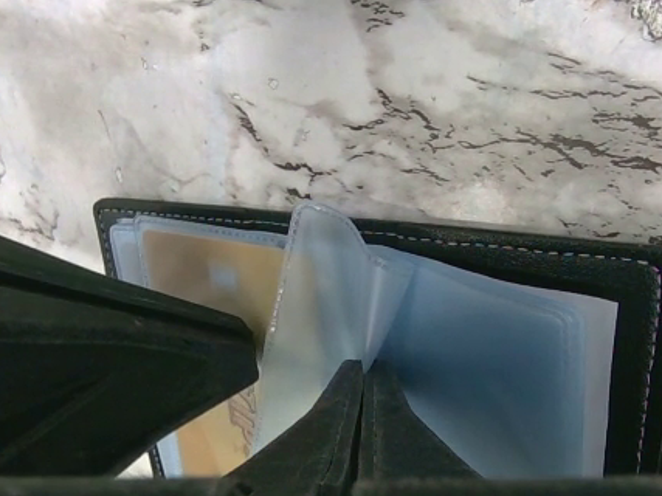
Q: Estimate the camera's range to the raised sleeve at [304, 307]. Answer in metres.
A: Approx. 0.147 metres.
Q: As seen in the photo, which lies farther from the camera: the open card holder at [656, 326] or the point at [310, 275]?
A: The point at [310, 275].
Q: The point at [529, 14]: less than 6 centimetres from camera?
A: No.
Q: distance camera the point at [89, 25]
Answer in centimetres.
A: Approx. 17.2 centimetres.
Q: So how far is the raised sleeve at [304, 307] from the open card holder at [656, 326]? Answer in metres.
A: Approx. 0.078 metres.
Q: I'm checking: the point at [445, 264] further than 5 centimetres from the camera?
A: Yes.
